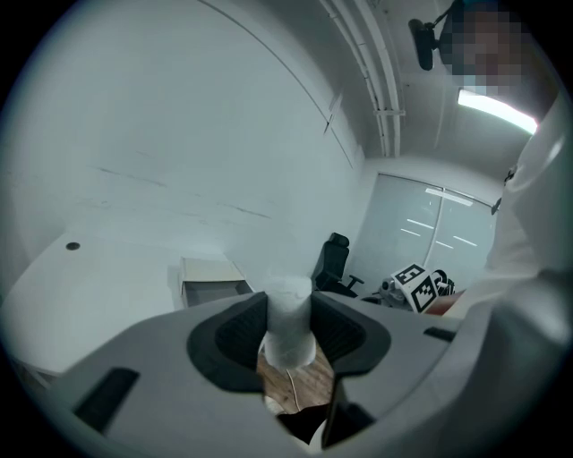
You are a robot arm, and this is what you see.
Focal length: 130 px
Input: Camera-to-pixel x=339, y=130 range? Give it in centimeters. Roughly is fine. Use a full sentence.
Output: Along the camera's viewing axis, pixel x=339, y=130 is 120 centimetres out.
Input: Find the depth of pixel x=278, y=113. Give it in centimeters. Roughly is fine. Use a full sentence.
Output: Pixel x=278, y=113 appears at a camera distance of 69 centimetres.
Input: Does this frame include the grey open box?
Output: Yes.
